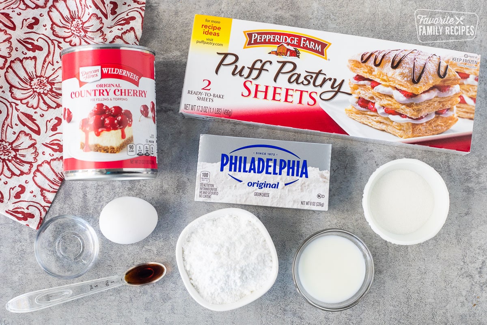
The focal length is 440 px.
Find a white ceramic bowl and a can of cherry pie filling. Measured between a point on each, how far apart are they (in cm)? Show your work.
White ceramic bowl: pixel (186, 278), depth ≈ 38.7 cm
Can of cherry pie filling: pixel (108, 112), depth ≈ 35.9 cm
Offset across the image ≈ 15.3 cm
Depth offset = 38.7 - 35.9 = 2.8 cm
Straight-line distance = √(offset across the image² + depth offset²) = √(15.3² + 2.8²) = 15.6 cm
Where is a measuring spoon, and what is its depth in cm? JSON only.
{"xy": [85, 288], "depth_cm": 42.3}
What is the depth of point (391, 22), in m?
0.439
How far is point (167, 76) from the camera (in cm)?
43.8
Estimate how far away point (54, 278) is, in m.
0.432
